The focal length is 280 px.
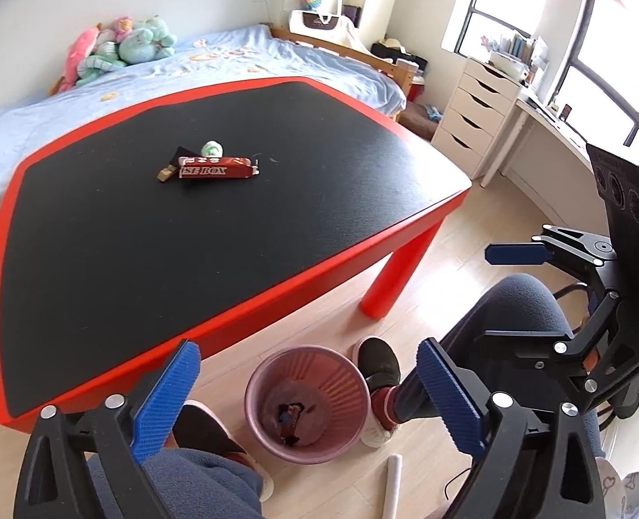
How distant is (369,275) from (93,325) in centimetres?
77.0

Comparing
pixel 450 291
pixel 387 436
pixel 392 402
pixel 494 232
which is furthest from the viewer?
pixel 494 232

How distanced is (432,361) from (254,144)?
351mm

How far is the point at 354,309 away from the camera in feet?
2.529

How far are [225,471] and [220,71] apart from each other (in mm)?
1080

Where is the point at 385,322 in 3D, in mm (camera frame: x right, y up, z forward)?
(192, -179, 762)

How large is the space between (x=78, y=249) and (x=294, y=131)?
0.336 metres

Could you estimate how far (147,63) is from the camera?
84.2 cm

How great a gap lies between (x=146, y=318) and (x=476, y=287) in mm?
1044

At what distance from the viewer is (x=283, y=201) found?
11.30 inches

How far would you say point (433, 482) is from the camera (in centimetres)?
48.5

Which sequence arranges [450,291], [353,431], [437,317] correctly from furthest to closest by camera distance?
[450,291]
[437,317]
[353,431]

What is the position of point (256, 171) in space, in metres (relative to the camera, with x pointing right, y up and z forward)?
(-0.072, 0.102, 0.302)

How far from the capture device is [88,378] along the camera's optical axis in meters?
0.139

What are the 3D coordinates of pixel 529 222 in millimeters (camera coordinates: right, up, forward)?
(1323, 244, 1356)

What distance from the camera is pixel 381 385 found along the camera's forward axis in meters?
0.557

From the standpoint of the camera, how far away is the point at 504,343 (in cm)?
11.5

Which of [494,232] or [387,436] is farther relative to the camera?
[494,232]

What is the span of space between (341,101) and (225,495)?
64.3cm

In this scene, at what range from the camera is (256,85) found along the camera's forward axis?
0.513 metres

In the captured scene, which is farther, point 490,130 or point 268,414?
point 490,130

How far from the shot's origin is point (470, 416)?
0.207 feet

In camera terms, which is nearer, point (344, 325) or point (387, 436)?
point (387, 436)
